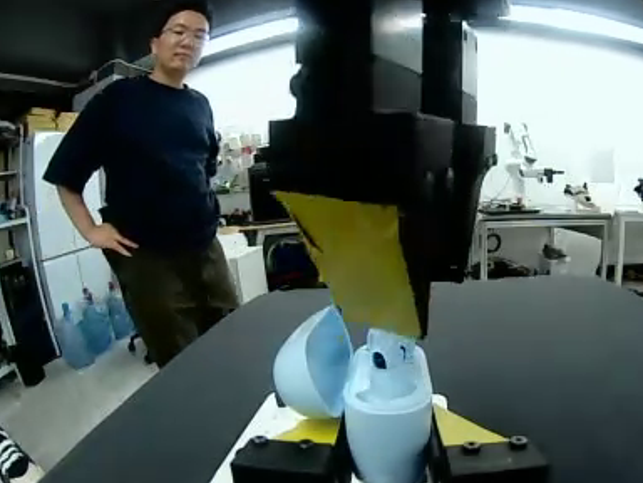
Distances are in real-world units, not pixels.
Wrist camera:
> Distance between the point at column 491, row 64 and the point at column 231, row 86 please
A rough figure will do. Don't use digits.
two thousand four hundred sixty-five millimetres
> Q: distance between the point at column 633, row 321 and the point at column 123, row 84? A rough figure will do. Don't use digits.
one thousand one hundred twenty-two millimetres
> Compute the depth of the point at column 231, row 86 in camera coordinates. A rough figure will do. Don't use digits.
three thousand two hundred ninety-three millimetres
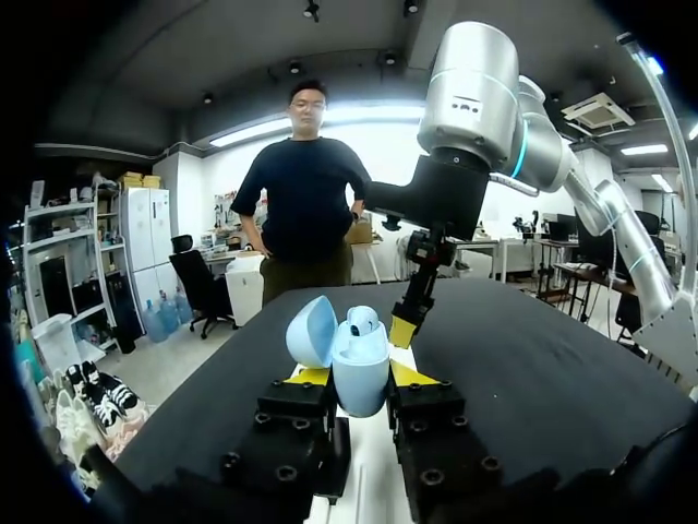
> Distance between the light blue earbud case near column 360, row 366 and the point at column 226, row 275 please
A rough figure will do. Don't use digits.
two thousand three hundred sixty-three millimetres
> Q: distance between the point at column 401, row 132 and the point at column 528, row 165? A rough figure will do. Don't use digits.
three thousand two hundred fifty-six millimetres
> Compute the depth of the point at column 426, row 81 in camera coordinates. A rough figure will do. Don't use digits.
two thousand one hundred eighty-five millimetres
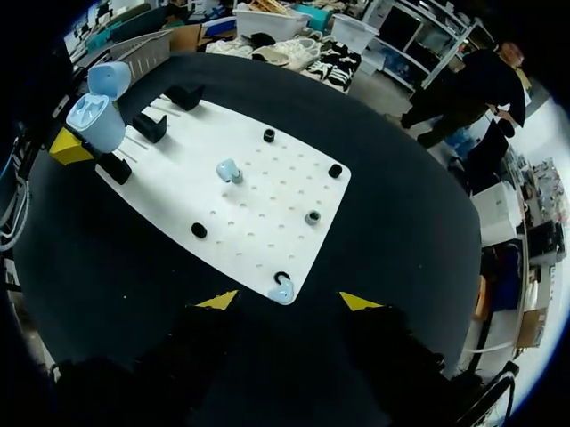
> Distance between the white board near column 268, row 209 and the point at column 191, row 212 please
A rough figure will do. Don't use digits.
seventy-one millimetres
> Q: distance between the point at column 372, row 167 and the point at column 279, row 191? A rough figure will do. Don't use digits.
one hundred thirty-five millimetres
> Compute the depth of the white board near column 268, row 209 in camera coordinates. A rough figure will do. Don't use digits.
one hundred seventy millimetres
